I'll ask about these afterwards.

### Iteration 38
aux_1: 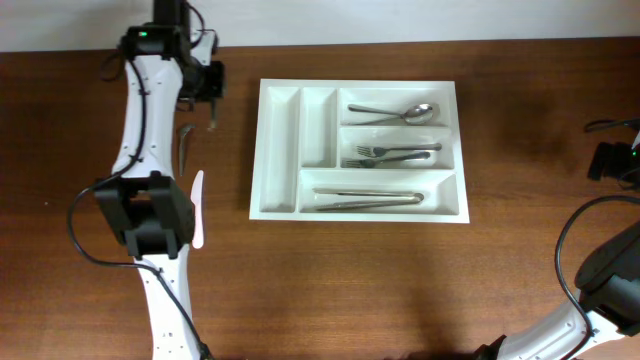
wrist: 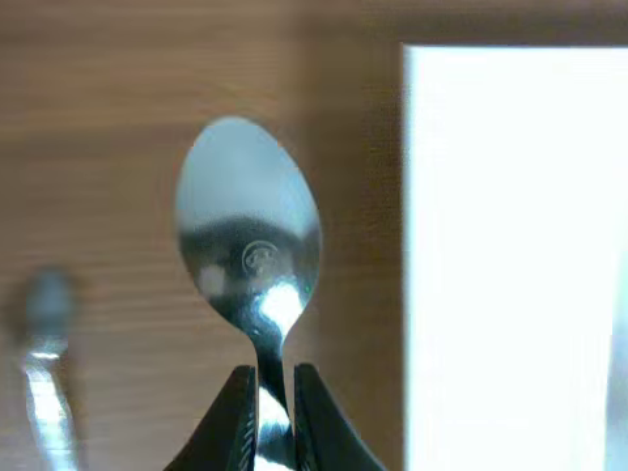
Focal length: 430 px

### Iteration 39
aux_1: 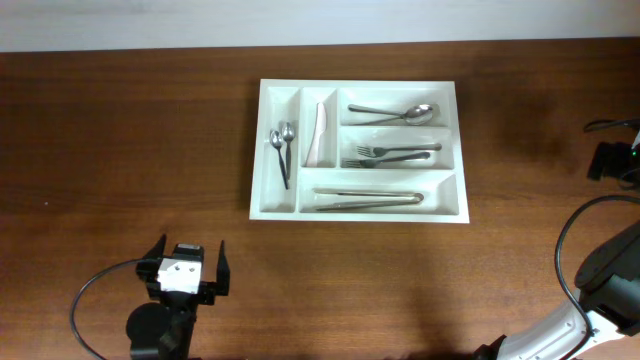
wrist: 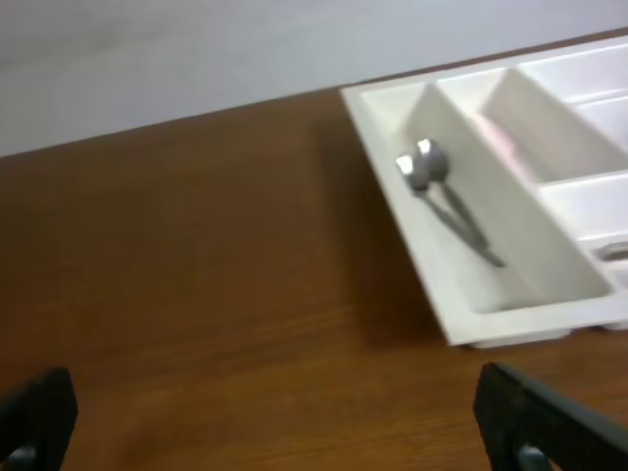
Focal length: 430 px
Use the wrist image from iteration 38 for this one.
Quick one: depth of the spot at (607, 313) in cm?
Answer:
Approximately 26.7 cm.
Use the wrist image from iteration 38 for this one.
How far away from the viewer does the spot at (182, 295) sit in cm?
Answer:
Somewhere near 21.7 cm.
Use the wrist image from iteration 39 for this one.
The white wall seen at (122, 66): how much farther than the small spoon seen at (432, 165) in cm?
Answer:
14.0 cm more distance.
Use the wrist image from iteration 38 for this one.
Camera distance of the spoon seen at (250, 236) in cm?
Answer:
8.4 cm or so.
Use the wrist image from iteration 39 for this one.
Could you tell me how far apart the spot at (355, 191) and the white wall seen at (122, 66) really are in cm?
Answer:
Around 36.4 cm, point to point.
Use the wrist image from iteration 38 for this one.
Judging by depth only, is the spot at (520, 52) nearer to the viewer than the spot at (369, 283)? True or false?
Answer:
True
